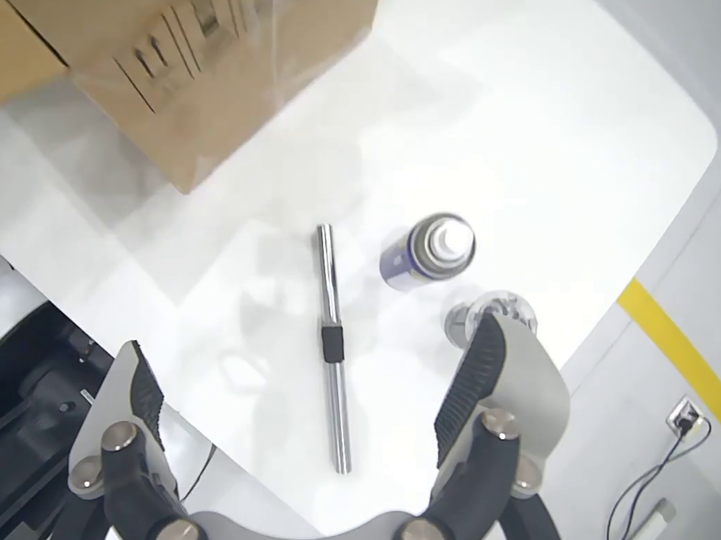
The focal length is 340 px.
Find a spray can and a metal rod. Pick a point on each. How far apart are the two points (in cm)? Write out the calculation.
Spray can: pixel (426, 249), depth ≈ 21.5 cm
Metal rod: pixel (334, 348), depth ≈ 29.5 cm
Difference across the image ≈ 9.4 cm
Depth difference = 29.5 - 21.5 = 8.0 cm
Total distance = √(difference across the image² + depth difference²) = √(9.4² + 8.0²) = 12.3 cm
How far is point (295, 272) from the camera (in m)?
0.312
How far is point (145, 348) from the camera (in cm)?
30.6
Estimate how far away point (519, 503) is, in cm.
7.4
